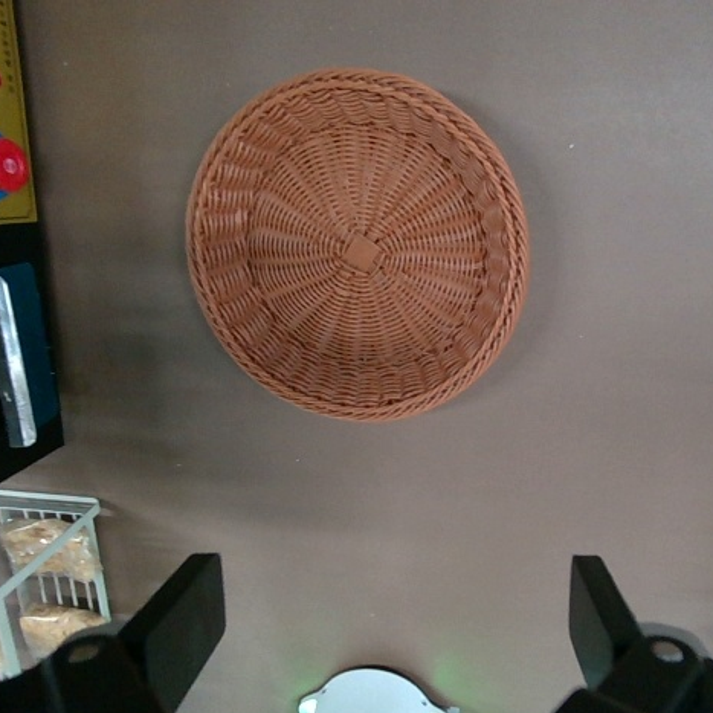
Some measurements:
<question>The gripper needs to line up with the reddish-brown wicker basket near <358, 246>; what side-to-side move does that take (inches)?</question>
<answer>Should be 2.5 in left.</answer>
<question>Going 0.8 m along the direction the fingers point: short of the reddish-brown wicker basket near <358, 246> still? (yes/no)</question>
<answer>no</answer>
